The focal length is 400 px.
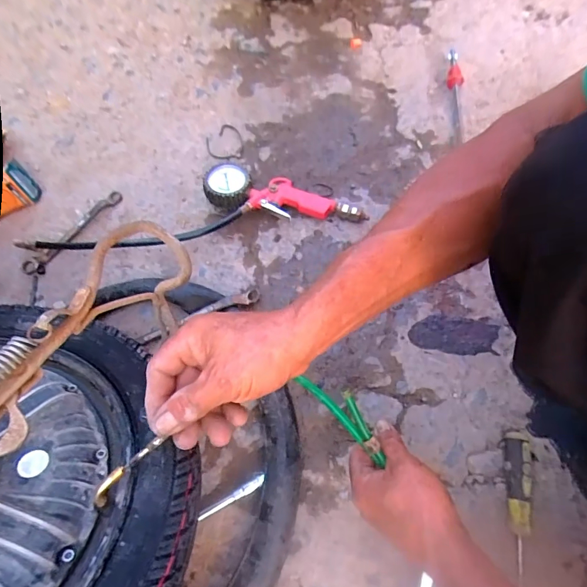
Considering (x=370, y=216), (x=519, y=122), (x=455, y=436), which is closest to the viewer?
(x=519, y=122)

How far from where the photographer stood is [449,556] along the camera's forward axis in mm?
304

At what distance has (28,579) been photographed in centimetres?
24.2

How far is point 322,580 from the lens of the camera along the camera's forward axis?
0.43 metres

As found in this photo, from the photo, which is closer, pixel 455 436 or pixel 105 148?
pixel 455 436

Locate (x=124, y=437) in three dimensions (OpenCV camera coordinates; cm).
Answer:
(-13.5, 11.5, 32.1)

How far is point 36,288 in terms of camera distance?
0.59m

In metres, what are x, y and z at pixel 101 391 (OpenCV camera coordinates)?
(-0.166, 0.085, 0.347)

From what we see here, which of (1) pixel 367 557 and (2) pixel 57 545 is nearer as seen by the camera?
(2) pixel 57 545

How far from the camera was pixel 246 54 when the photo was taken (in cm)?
77.8

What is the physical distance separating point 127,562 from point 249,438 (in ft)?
0.77

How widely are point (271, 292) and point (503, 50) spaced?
63.5cm

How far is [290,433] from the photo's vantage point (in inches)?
18.42

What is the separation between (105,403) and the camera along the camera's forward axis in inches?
13.45

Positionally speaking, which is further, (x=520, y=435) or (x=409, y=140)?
(x=409, y=140)

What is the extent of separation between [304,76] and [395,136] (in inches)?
8.64

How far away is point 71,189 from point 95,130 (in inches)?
4.97

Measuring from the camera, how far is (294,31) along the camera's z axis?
0.78 m

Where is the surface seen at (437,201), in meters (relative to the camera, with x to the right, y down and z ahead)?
(0.108, -0.069, 0.304)

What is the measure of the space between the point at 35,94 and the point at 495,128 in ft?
2.69

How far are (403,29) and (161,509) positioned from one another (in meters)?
0.89

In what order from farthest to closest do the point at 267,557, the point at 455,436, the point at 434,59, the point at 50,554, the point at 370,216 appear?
the point at 434,59 → the point at 370,216 → the point at 455,436 → the point at 267,557 → the point at 50,554

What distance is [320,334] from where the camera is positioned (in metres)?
0.30
